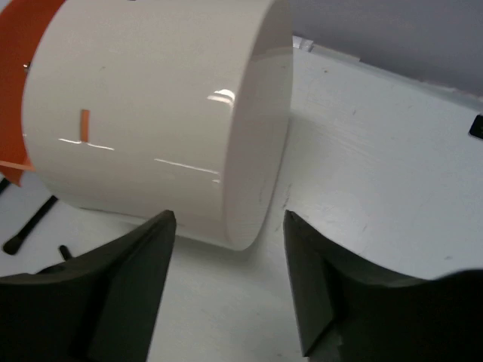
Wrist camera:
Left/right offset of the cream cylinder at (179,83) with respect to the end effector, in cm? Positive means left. +3.4
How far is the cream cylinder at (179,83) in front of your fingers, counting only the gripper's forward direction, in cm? 8.8
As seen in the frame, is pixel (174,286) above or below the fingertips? below
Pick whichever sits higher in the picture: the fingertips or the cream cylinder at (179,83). the cream cylinder at (179,83)
